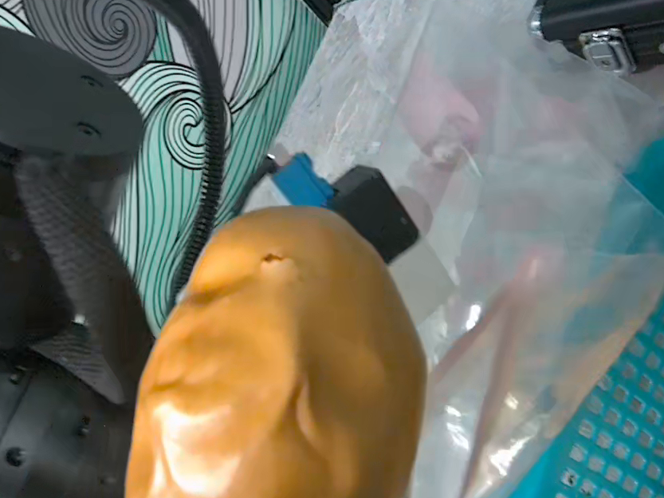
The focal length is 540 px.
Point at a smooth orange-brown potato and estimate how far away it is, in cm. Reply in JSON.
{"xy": [285, 373], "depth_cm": 8.4}
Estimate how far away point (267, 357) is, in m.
0.085
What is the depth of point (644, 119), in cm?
37.6
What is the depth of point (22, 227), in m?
0.129
